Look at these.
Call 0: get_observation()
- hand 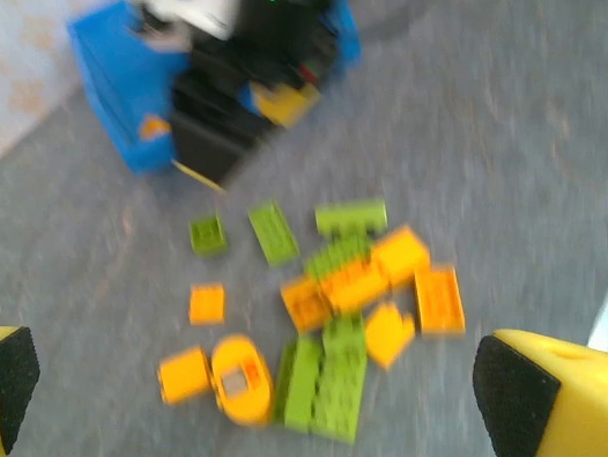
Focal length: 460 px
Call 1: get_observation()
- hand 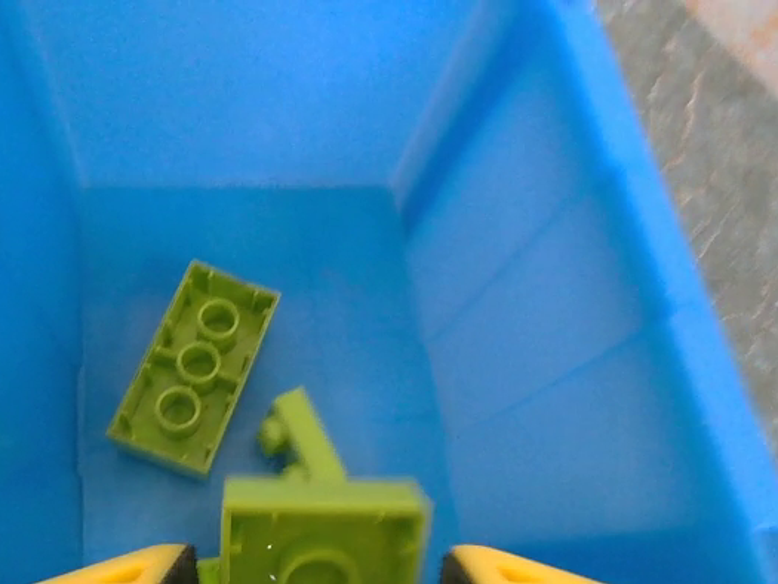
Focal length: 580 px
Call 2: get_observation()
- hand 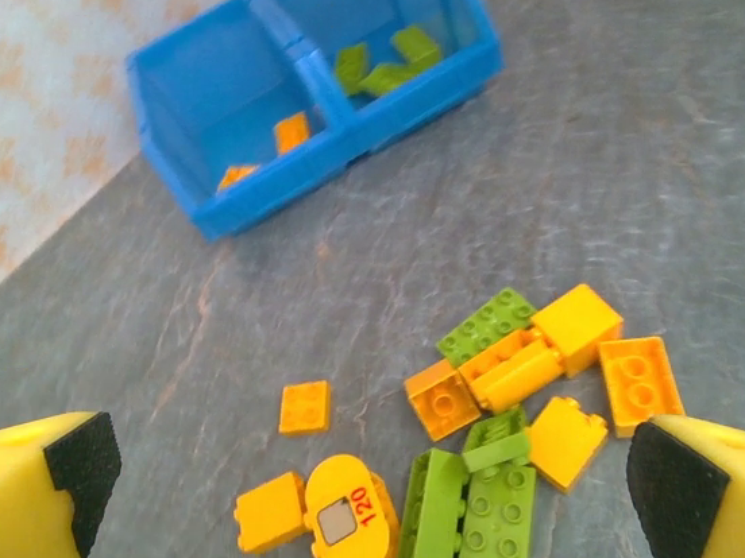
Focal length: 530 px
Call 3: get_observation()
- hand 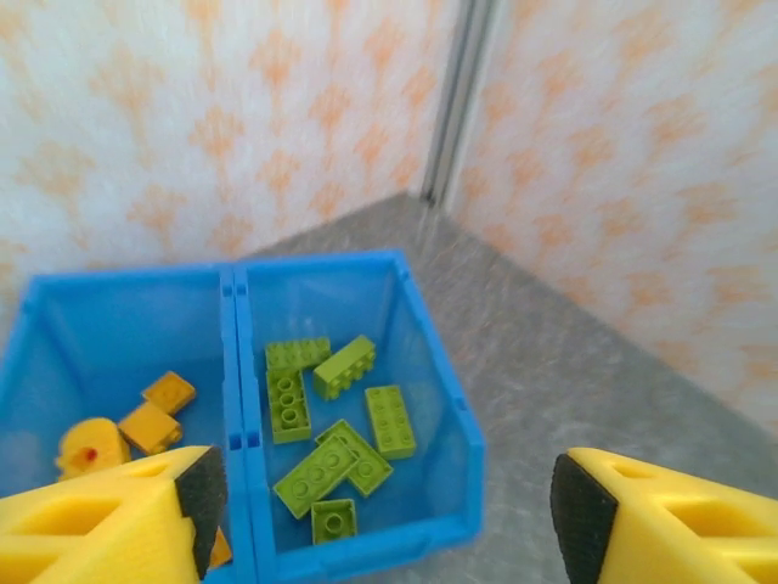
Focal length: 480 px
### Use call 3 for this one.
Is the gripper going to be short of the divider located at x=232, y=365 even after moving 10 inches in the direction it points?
no

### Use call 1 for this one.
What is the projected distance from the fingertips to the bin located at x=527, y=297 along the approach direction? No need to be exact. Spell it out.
three inches

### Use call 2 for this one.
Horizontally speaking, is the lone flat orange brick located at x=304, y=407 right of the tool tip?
no

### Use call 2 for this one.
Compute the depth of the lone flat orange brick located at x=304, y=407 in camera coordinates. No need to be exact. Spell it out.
fourteen inches

